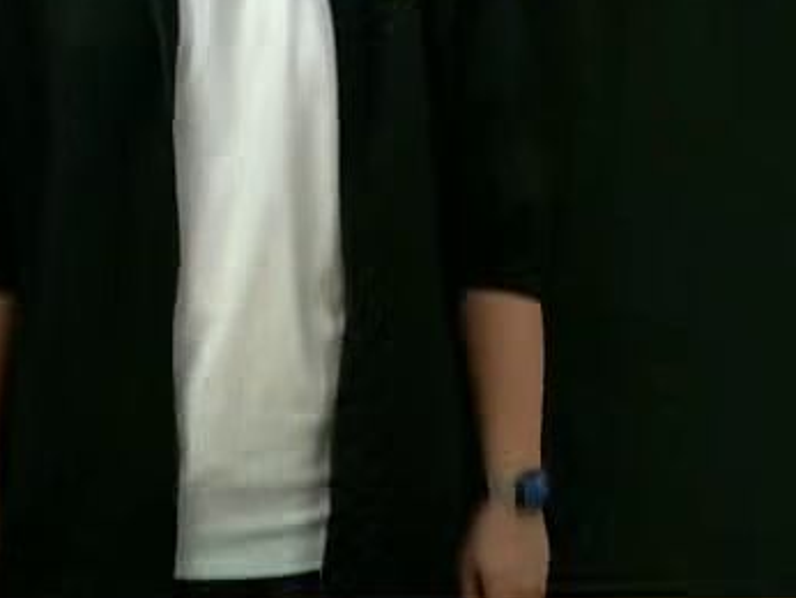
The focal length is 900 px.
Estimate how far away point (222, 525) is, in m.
0.73
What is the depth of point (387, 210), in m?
0.68
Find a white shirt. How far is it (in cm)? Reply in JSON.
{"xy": [258, 330], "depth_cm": 68.6}
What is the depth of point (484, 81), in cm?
69.7
